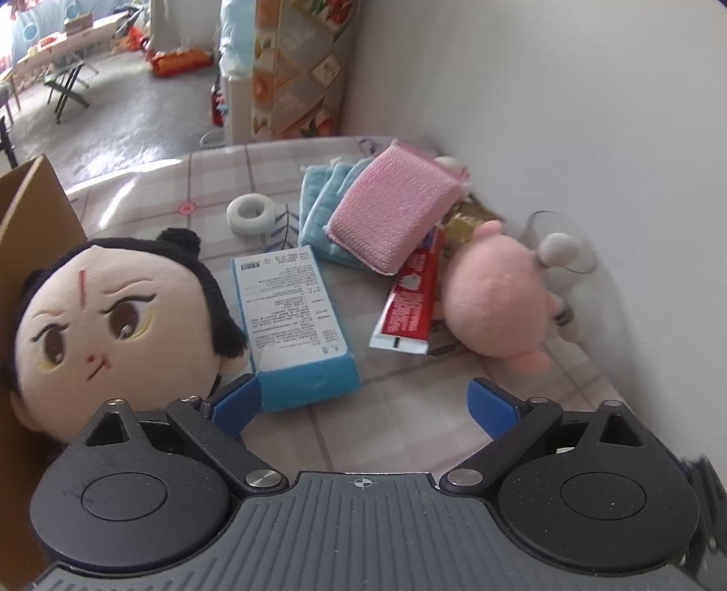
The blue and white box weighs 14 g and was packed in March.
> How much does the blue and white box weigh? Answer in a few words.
14 g
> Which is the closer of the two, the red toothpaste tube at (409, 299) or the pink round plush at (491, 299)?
pink round plush
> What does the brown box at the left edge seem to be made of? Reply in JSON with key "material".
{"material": "cardboard"}
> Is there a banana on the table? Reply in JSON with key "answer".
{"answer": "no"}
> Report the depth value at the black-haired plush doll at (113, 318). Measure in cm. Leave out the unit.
12.2
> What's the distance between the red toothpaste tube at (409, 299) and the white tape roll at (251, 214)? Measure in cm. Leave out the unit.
16.5
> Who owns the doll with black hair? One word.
Unknown
